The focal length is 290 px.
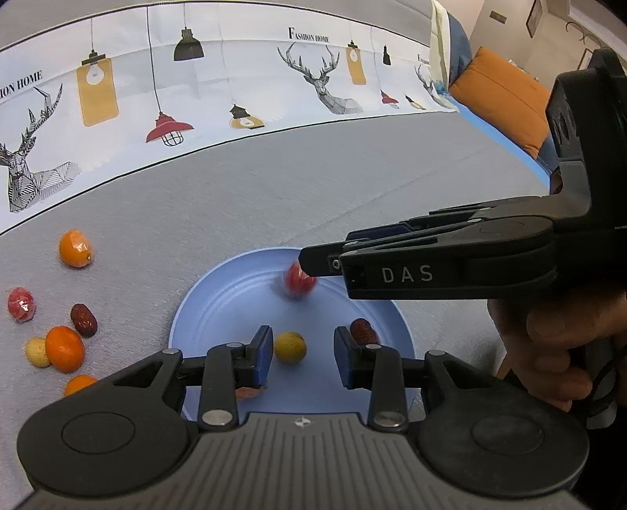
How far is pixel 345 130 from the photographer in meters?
0.53

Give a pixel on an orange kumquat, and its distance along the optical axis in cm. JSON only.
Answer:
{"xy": [75, 249], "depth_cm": 21.5}

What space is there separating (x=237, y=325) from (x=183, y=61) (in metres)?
0.44

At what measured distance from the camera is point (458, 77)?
42.58 inches

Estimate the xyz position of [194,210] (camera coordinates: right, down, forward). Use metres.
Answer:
(-0.125, -0.058, 0.311)

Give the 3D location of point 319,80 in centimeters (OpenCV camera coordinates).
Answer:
(3.1, -41.2, 57.1)

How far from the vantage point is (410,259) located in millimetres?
101

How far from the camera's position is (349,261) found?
0.12m

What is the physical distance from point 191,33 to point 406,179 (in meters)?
0.46

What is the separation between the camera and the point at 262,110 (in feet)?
1.60

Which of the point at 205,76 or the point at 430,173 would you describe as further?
the point at 430,173

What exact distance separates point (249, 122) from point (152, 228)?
0.28 metres

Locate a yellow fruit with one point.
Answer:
(36, 352)

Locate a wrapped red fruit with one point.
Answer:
(20, 305)

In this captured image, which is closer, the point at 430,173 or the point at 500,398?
the point at 500,398

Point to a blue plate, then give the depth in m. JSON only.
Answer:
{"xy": [219, 306], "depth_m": 0.237}

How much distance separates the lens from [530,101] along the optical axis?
898 mm

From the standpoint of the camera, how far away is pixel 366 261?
0.12 m

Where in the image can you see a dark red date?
[362, 330]

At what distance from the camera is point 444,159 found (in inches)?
22.33

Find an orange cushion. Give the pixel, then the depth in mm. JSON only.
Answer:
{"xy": [505, 98], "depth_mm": 949}

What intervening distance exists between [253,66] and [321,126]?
0.596 feet

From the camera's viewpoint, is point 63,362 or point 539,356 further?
point 63,362
